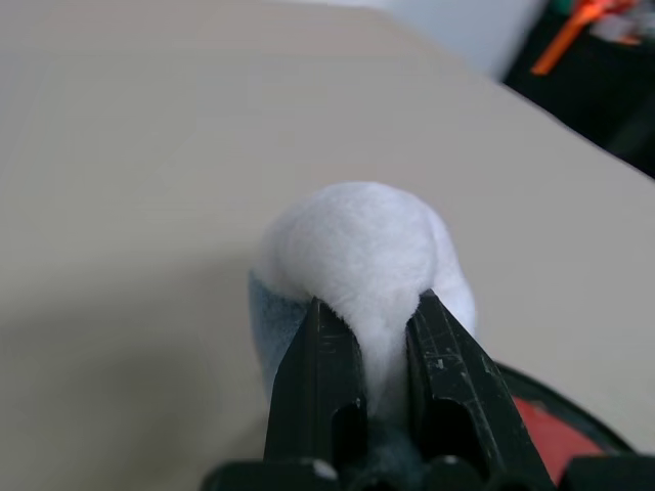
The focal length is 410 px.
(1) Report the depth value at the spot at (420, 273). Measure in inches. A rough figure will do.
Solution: About 3 inches.
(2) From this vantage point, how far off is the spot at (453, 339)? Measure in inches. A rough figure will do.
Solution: I'd say 3 inches.
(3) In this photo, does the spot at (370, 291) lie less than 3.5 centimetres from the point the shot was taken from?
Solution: nope
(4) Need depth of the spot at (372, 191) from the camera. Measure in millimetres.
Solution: It's roughly 88 millimetres from the lens.
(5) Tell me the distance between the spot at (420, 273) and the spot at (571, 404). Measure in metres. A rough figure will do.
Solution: I get 0.18 metres.
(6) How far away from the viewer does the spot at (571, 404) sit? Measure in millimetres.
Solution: It's roughly 201 millimetres from the lens.
